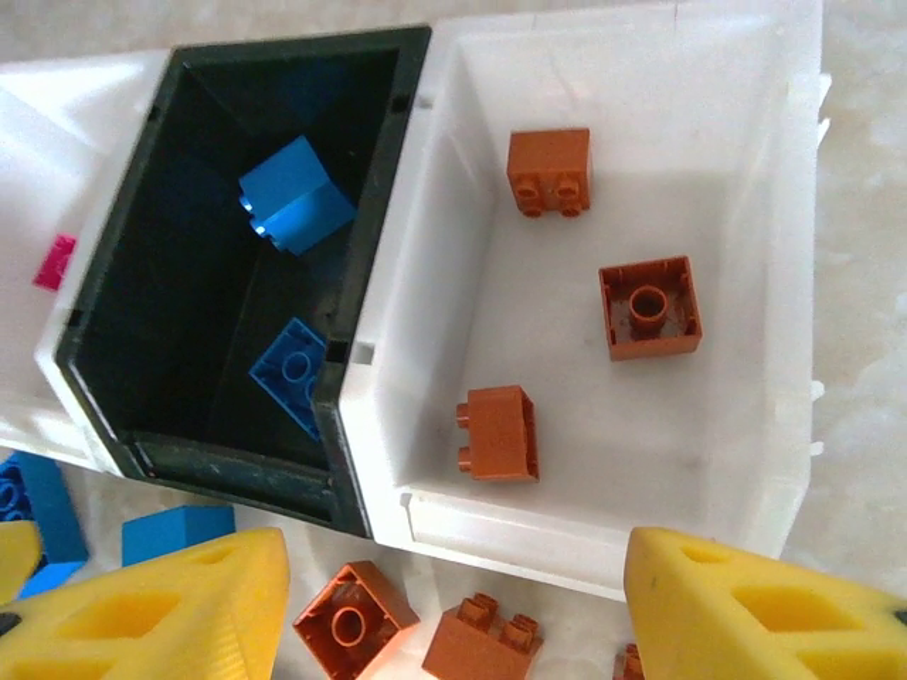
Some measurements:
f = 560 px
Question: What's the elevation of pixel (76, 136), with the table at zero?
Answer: 3.7 centimeters.

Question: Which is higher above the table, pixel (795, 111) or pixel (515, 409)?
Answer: Pixel (795, 111).

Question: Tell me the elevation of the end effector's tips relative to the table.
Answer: 12.8 centimeters.

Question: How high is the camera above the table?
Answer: 22.3 centimeters.

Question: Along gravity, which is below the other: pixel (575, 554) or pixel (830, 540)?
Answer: Pixel (830, 540).

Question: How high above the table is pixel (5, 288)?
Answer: 3.8 centimeters.

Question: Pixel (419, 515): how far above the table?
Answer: 4.5 centimeters.

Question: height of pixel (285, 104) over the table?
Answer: 5.4 centimeters.

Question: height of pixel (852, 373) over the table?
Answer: 0.0 centimeters.

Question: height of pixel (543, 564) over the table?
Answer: 3.6 centimeters.

